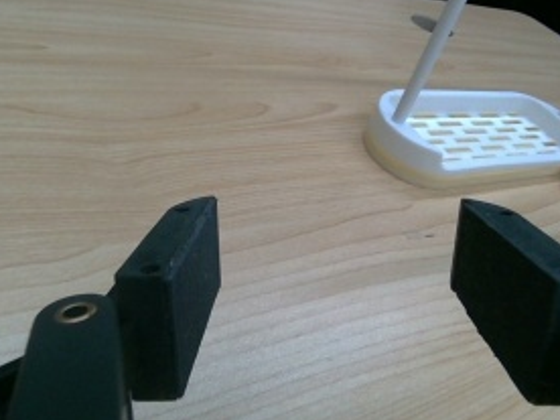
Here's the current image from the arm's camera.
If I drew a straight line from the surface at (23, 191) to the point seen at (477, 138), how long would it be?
25.6 cm
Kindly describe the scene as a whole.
A light wood-grain surface fills most of the view, and dark gripper fingers extend into the frame from the lower left and the right. Near the upper right is a pale, rounded tray with a slotted interior and a thin, light-coloured rod leaning upward from one end. A dark area is visible in the upper right corner.
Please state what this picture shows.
The picture shows two dark gripper fingers above a light wood-grain surface, with a white slotted tray holding a slender upright rod near the upper right.
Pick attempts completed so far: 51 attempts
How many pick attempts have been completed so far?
51 attempts
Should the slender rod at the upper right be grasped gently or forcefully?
Gently
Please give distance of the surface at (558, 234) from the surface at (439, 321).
12.1 cm
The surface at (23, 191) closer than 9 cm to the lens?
no
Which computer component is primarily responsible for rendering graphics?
The graphics processing unit
